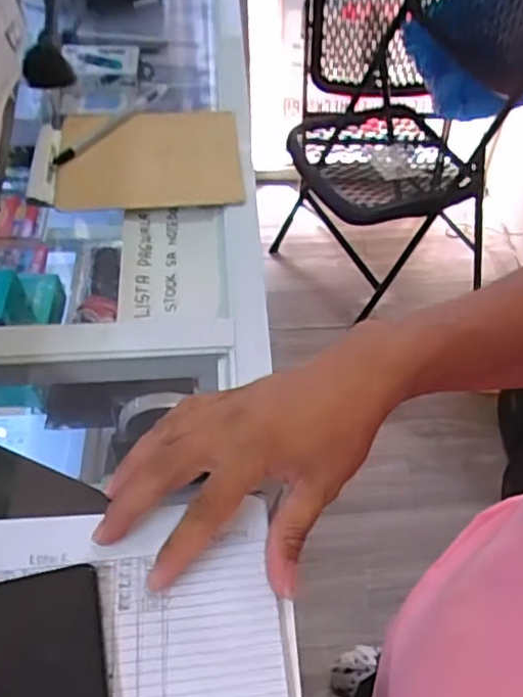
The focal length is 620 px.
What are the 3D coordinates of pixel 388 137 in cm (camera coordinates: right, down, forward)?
(35.5, -57.6, 173.7)

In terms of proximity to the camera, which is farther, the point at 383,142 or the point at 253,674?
the point at 383,142

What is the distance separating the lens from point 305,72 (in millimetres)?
1890

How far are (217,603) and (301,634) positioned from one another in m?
1.071

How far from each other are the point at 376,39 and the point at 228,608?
1785 mm

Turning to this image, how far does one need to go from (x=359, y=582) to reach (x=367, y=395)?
1.163 m

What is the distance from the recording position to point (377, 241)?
2017 mm

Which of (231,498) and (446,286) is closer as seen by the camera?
(231,498)

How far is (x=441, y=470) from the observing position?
1590 mm

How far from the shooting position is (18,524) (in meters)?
0.351

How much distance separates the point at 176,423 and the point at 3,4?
439mm

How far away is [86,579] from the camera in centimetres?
33.3

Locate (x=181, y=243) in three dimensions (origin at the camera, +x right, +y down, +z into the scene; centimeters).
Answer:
(-6.4, -8.4, 52.4)

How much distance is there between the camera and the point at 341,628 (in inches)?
51.18

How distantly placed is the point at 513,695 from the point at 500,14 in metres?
1.631

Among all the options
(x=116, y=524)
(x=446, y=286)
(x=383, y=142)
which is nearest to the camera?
(x=116, y=524)

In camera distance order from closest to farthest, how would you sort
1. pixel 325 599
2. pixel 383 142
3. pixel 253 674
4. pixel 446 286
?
1. pixel 253 674
2. pixel 325 599
3. pixel 383 142
4. pixel 446 286

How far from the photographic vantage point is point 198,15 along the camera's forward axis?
116.9 cm

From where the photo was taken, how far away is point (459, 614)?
30.3cm

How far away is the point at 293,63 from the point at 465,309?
66.09 inches

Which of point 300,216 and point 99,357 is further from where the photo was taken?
point 300,216

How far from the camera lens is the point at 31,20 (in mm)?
1062

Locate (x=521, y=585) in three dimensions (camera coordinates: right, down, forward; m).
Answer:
(0.113, 0.103, 0.251)
